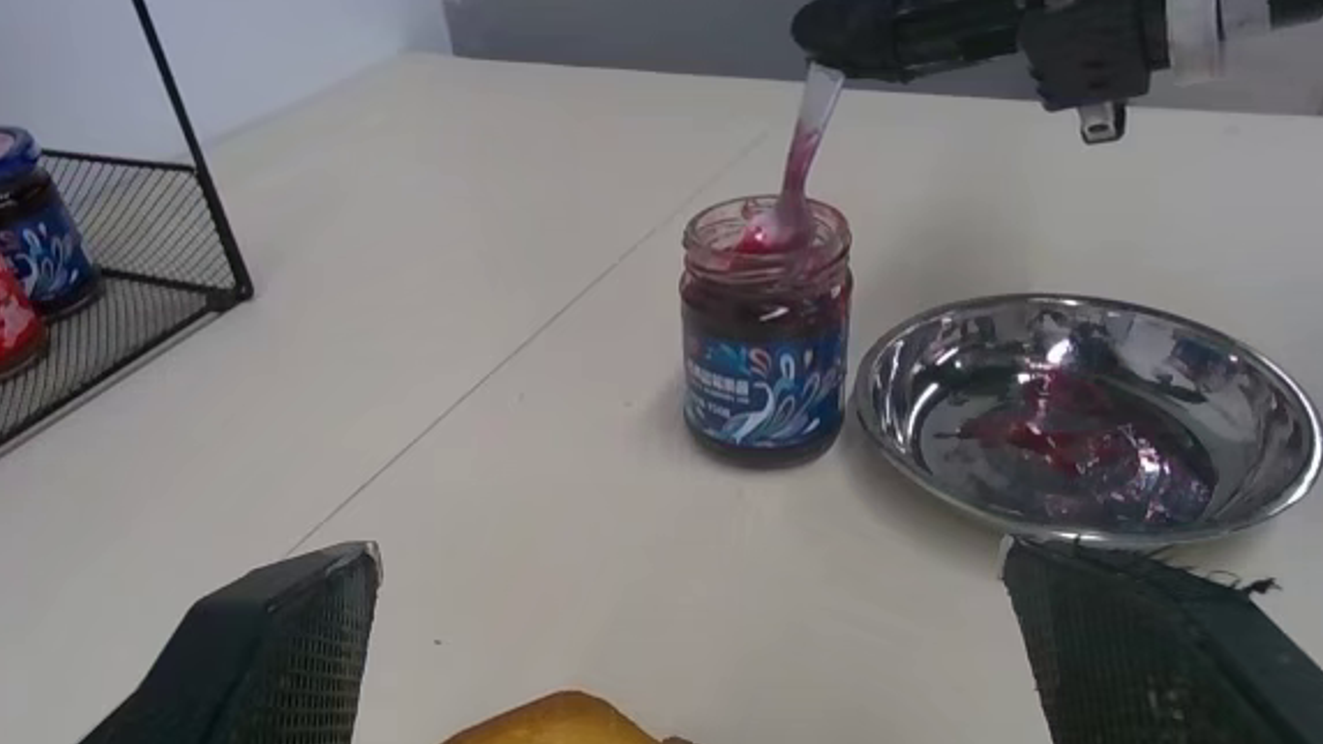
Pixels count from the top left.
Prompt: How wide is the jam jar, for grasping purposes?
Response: 5.1 cm

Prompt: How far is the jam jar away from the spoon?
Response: 6.8 cm

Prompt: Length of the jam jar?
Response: 8.8 cm

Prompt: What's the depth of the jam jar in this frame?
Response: 28.5 cm

